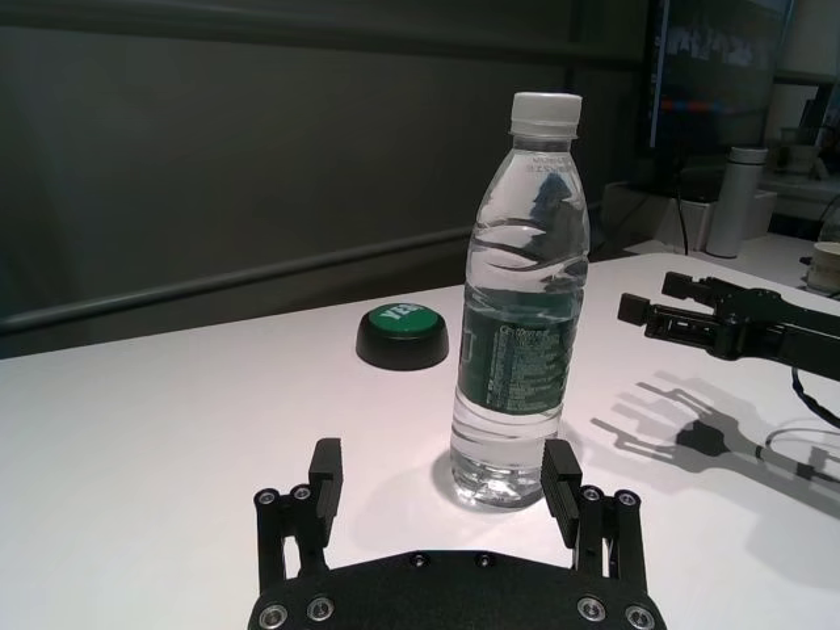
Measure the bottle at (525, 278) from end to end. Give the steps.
Physical size ≈ 22.9 cm
Opposite edges: (500, 506), (546, 93)
Size in pixels = √((546 − 500)² + (506 − 93)²) = 416 px
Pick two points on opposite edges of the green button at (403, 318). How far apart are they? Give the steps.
Physical size ≈ 6.3 cm
Opposite edges: (369, 318), (437, 318)
Size in pixels = 437 − 369 = 68 px
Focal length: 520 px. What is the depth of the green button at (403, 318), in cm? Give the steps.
Depth = focal length × physical size ÷ size in pixels = 520 × 6.3 ÷ 68 = 48.2 cm
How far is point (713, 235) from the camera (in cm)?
100.4
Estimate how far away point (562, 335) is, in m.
0.27
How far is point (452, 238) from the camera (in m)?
1.20
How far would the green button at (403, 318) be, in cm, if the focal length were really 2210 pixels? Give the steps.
Depth = focal length × physical size ÷ size in pixels = 2210 × 6.3 ÷ 68 = 204.8 cm
